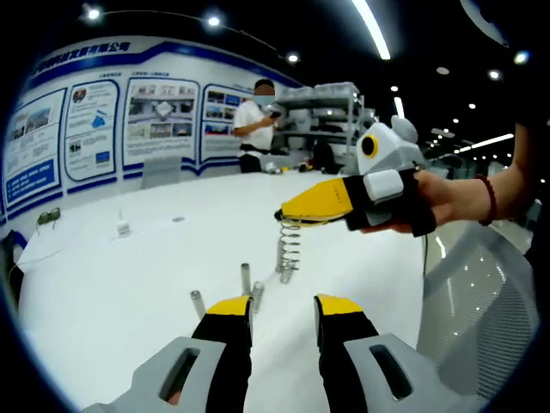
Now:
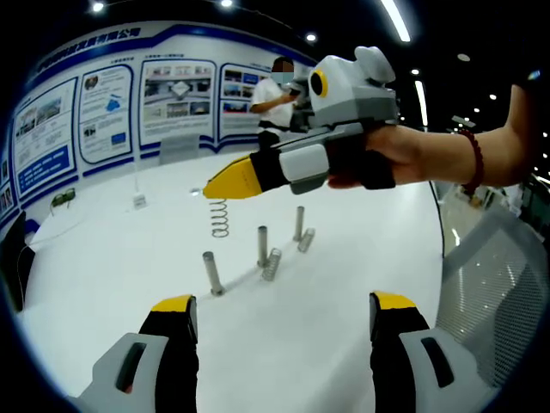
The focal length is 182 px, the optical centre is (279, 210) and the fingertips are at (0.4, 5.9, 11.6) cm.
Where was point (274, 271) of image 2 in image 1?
[258, 303]
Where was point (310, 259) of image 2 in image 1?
[293, 288]
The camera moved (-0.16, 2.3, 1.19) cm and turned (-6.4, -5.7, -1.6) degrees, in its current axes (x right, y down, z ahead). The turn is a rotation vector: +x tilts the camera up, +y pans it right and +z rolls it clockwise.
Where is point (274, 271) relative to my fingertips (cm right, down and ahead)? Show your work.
Match in image 1: (258, 303)
Lens distortion: small
With the camera's turn undone = (258, 303) rotated by (6.4, 5.7, 1.6) degrees = (275, 278)
Disparity in y = 278 − 271 = 7 px, too small to triangulate
Estimated depth ≈ 22.6 cm
Right of the camera ≈ -0.7 cm
Down from the camera ≈ 7.8 cm
From the fingertips = (right, down, depth) − fingertips = (-0.7, 7.8, 22.6) − (0.4, 5.9, 11.6) = (-1.1, 1.9, 11.0) cm
Would the fingertips close on that exact spot? no
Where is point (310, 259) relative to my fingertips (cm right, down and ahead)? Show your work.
Match in image 1: (293, 288)
Lens distortion: small
With the camera's turn undone = (293, 288) rotated by (6.4, 5.7, 1.6) degrees = (309, 266)
Disparity in y = 266 − 259 = 7 px, too small to triangulate
Estimated depth ≈ 25.7 cm
Right of the camera ≈ 4.5 cm
Down from the camera ≈ 7.1 cm
From the fingertips = (right, down, depth) − fingertips = (4.5, 7.1, 25.7) − (0.4, 5.9, 11.6) = (4.1, 1.2, 14.1) cm
Would the fingertips close on that exact spot? no
